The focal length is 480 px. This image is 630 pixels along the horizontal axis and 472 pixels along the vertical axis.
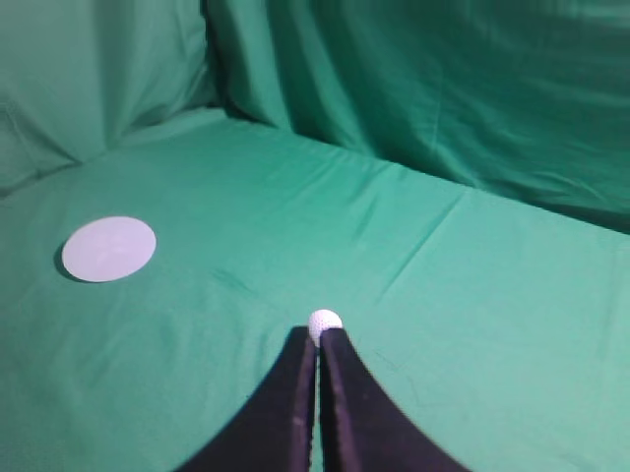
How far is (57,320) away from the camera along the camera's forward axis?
562 millimetres

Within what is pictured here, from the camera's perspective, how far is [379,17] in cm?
70.3

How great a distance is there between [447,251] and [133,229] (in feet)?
1.403

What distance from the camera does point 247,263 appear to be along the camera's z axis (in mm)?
632

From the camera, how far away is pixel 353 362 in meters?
0.096

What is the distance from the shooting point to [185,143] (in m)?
0.880

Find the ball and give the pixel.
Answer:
(325, 321)

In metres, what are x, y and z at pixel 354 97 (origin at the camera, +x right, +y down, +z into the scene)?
(0.062, -0.200, 0.800)

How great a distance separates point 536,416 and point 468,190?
35.3cm

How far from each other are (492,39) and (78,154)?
2.171 ft

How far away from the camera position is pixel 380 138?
809mm

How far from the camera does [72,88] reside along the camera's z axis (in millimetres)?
747

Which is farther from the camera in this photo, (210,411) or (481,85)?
(481,85)

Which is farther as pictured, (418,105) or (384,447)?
(418,105)

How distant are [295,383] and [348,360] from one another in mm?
14

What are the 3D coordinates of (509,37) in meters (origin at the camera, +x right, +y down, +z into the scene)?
(0.241, -0.227, 0.612)

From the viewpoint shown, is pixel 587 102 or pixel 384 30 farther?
pixel 384 30

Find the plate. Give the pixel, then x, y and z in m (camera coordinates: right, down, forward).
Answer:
[109,249], at (-0.275, 0.041, 0.644)

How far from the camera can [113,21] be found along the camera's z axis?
747 millimetres
